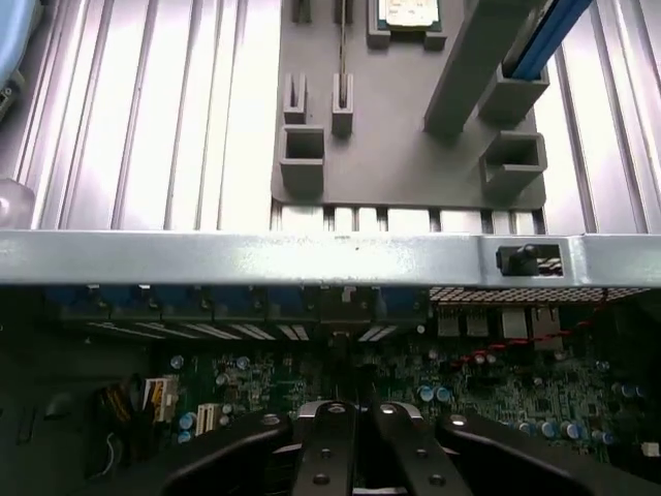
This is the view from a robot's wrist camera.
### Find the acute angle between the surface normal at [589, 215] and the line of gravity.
about 0 degrees

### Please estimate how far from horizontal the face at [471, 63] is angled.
about 87 degrees

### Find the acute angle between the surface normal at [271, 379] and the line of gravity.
about 0 degrees

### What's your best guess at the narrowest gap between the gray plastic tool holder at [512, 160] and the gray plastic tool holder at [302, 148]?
about 4.6 inches

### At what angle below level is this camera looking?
about 72 degrees

